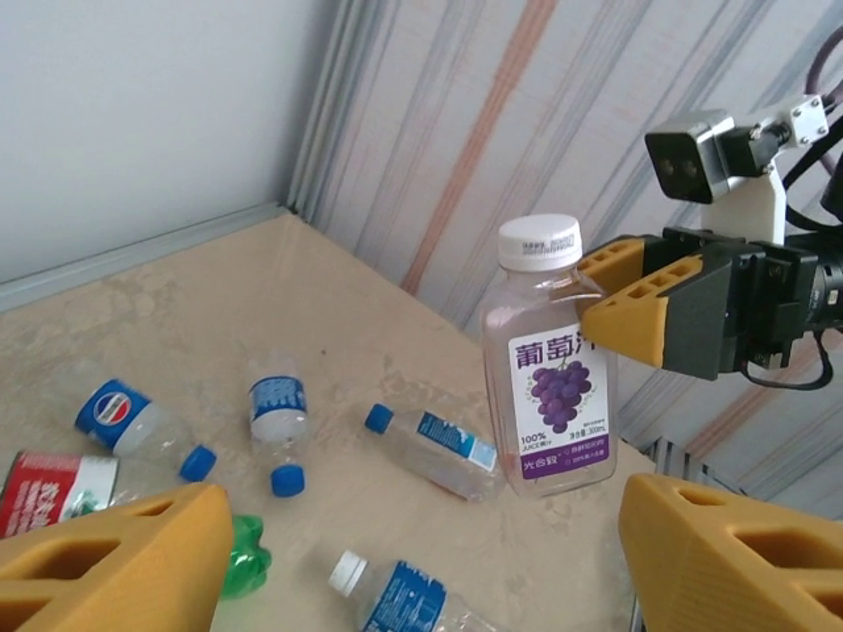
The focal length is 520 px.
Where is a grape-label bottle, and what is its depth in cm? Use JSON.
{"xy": [548, 378], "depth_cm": 26.5}
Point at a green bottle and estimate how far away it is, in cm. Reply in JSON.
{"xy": [250, 560], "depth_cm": 38.9}
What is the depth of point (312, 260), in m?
0.805
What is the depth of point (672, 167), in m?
0.272
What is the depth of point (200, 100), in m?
0.707
